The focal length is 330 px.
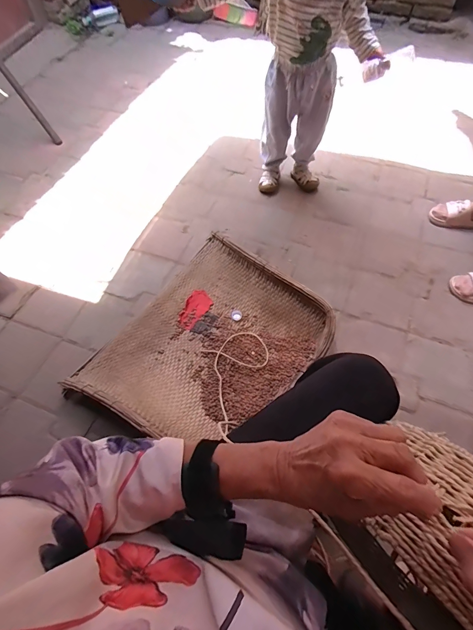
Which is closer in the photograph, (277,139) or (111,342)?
(111,342)

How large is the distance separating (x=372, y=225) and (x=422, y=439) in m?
1.118

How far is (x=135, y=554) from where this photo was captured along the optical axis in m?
0.274

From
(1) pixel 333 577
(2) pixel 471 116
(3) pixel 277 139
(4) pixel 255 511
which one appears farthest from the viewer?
(2) pixel 471 116

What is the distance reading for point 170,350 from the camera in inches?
40.57

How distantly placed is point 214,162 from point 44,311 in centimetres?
97.1

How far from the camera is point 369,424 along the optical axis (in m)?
0.279

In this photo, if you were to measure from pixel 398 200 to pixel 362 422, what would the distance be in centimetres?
140.7

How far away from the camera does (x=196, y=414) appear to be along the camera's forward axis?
0.905 m

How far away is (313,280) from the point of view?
1192 mm

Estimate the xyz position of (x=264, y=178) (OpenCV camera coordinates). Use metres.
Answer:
(0.118, -0.584, 1.427)

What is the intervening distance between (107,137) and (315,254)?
132.0cm

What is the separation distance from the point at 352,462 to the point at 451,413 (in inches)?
34.83

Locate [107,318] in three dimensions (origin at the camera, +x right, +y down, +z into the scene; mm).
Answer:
(-433, 12, 1123)

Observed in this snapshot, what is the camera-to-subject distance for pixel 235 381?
0.960m

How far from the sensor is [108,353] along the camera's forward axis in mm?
1011

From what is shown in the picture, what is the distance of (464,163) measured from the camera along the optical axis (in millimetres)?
1627

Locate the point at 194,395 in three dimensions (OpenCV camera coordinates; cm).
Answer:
(-12.0, 22.7, 94.3)

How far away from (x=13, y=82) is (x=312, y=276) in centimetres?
173.8

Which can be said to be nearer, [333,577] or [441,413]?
[333,577]

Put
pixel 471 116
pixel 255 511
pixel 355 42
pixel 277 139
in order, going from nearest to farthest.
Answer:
1. pixel 255 511
2. pixel 355 42
3. pixel 277 139
4. pixel 471 116

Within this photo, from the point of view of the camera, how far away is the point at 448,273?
1.199m

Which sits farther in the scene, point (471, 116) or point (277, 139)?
point (471, 116)
